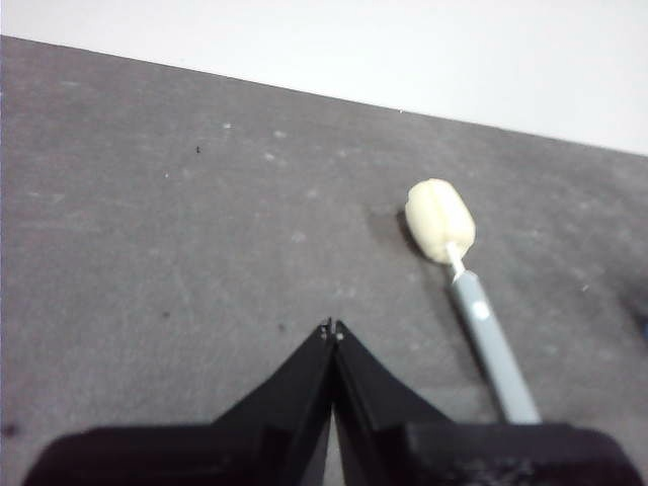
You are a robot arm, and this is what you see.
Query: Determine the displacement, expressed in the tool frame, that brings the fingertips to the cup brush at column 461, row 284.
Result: 4.0 inches right, 3.3 inches down and 8.3 inches forward.
